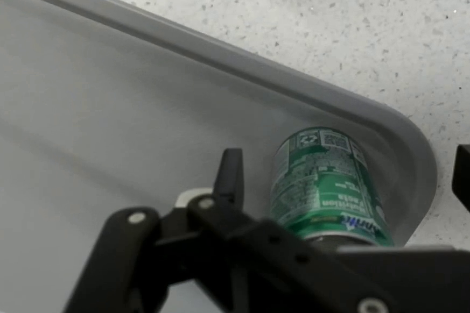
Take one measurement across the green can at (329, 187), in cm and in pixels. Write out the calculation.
Real span ≈ 5.0 cm
Endpoints: (271, 190), (372, 186)
Span in pixels = √((372 − 271)² + (190 − 186)²) = 101 px
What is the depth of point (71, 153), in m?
0.26
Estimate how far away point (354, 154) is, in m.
0.21
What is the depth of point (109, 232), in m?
0.10
